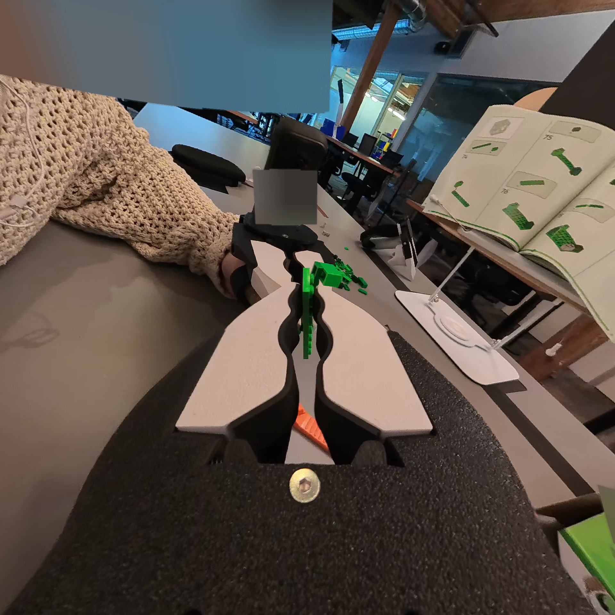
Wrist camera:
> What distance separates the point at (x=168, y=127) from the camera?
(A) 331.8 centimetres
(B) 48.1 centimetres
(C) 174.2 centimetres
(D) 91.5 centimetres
(D) 91.5 centimetres
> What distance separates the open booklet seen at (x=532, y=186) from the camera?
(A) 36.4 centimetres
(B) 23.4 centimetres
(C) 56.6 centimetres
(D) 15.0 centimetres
(A) 36.4 centimetres
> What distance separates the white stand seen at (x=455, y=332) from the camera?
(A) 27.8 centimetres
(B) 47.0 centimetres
(B) 47.0 centimetres
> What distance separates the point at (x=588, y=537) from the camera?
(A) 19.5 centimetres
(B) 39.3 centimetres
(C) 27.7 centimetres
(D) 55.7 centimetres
(A) 19.5 centimetres
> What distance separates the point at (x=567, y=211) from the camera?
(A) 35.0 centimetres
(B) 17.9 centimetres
(A) 35.0 centimetres
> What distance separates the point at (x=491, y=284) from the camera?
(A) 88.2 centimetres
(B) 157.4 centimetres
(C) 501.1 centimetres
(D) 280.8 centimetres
(B) 157.4 centimetres
